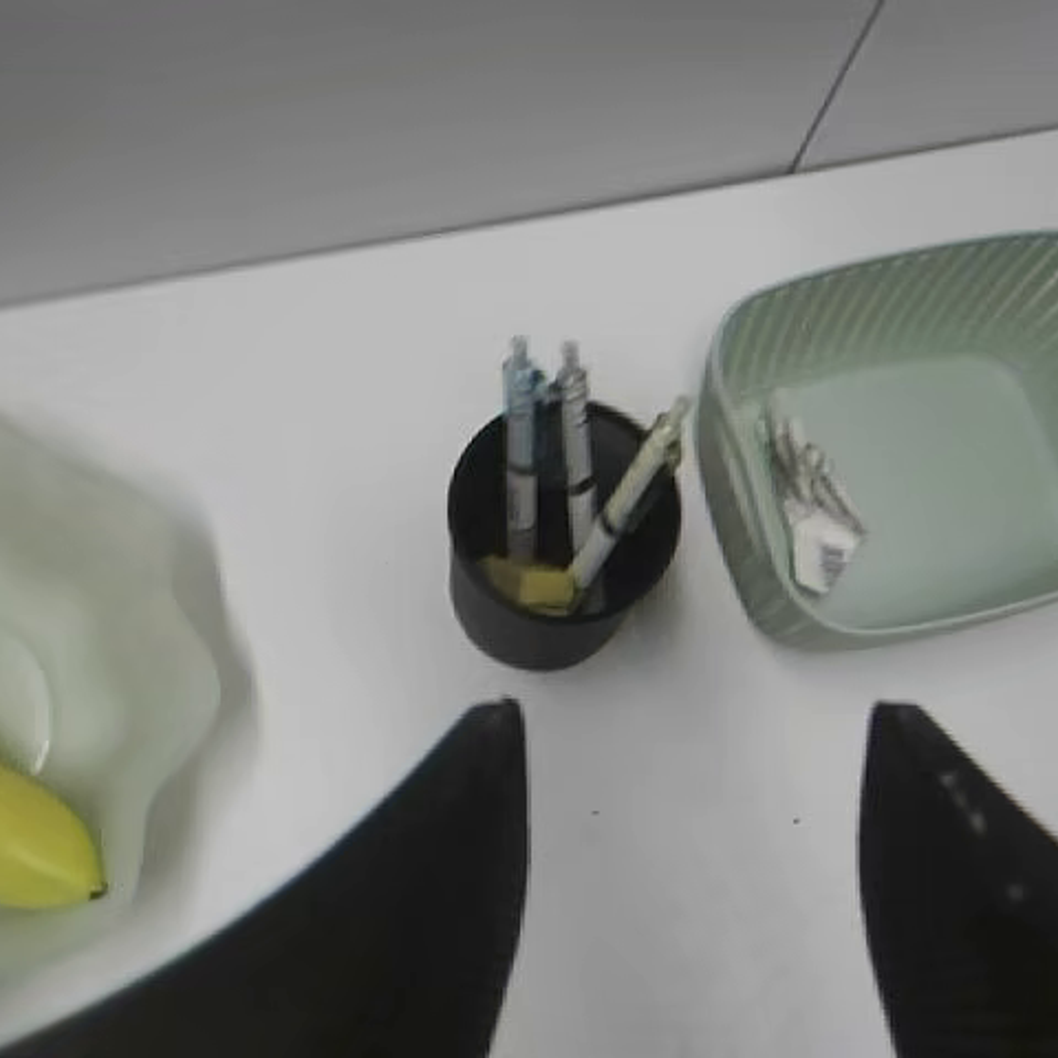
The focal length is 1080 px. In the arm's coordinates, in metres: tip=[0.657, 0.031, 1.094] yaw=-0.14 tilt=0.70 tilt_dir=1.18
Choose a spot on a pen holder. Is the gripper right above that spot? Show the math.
Pen holder: pixel (521, 638)
Where the gripper would land: (505, 820)
Offset right in the image ~ -0.002 m
Offset up in the image ~ 0.063 m
Image right, in the arm's axes = (cos(yaw), sin(yaw)) = (cos(-0.14), sin(-0.14)) = (0.990, -0.140)
Image up, in the arm's axes = (-sin(yaw), cos(yaw)) = (0.140, 0.990)
Move = offset right * image right + offset up * image up = -0.002 * (0.990, -0.140) + 0.063 * (0.140, 0.990) = (0.007, 0.063) m
Goal = tip + move = (0.657, 0.031) + (0.007, 0.063) = (0.664, 0.094) m
Length of the move = sqrt(0.007**2 + 0.063**2) = 0.063 m
Lined up (within 0.02 m)? 0.063 >= 0.02, so no
